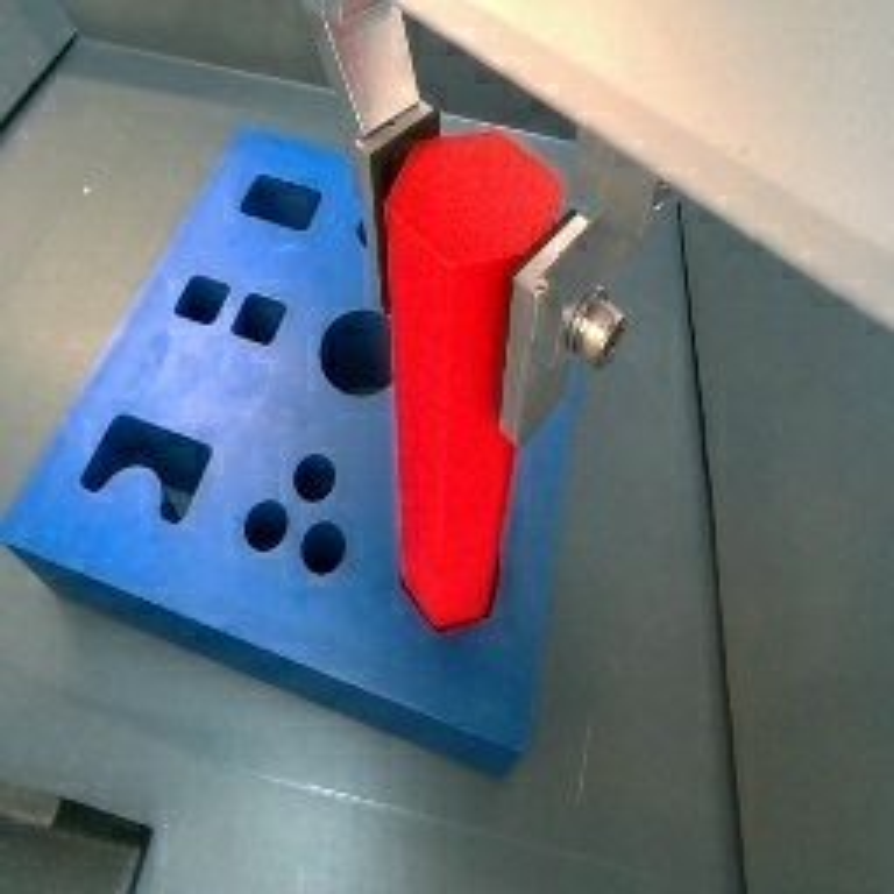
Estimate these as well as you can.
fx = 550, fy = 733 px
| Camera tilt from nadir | 33 degrees |
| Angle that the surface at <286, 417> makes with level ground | 1 degree |
